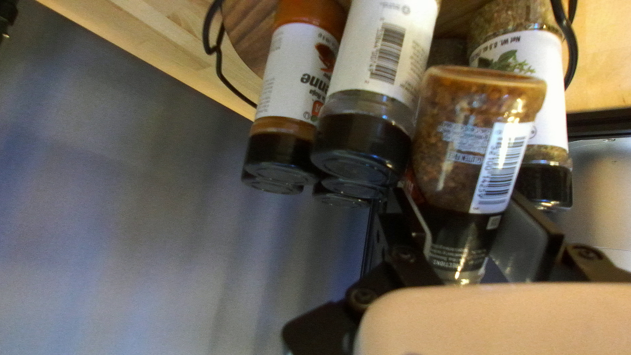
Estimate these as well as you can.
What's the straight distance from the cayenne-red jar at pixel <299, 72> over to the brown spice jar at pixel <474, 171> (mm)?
109
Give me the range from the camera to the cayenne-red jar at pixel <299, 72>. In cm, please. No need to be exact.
19
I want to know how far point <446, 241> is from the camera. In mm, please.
135
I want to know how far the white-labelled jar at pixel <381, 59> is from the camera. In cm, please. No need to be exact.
16
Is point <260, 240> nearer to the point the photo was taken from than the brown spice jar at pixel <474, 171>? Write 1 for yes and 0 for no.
0
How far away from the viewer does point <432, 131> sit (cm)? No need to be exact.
13
